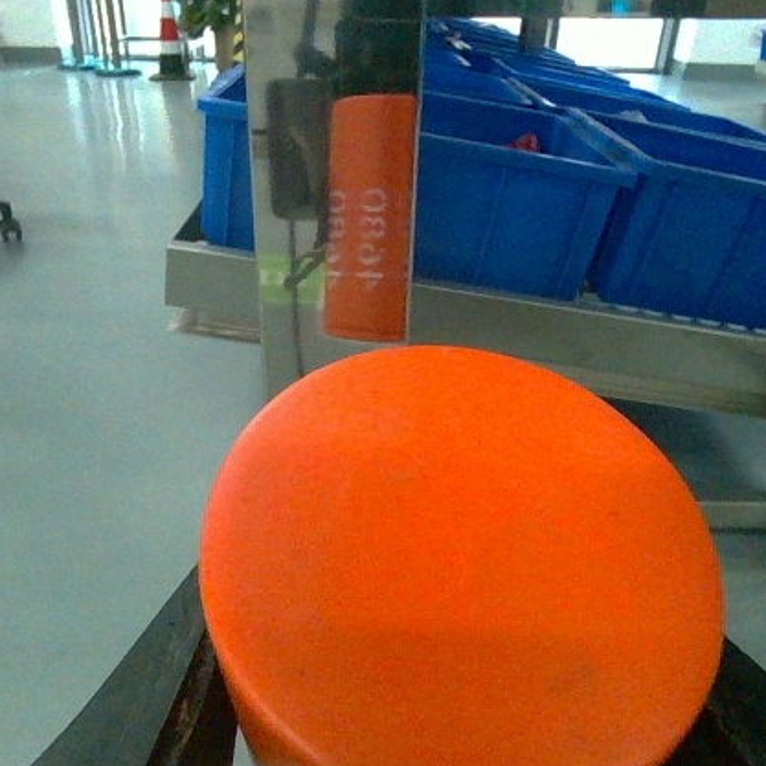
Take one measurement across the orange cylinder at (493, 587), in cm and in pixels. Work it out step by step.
Physical span ≈ 4.7 cm
Edges: (201, 587), (722, 587)
Span in pixels = 722 − 201 = 521 px
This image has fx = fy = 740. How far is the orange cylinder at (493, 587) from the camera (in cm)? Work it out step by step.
Depth = focal length × physical span ÷ span in pixels = 740 × 4.7 ÷ 521 = 6.7 cm
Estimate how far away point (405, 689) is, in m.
0.061
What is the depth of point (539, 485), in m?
0.067
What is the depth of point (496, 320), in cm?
83.2
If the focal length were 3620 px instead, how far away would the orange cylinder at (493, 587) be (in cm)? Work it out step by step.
Depth = focal length × physical span ÷ span in pixels = 3620 × 4.7 ÷ 521 = 32.7 cm
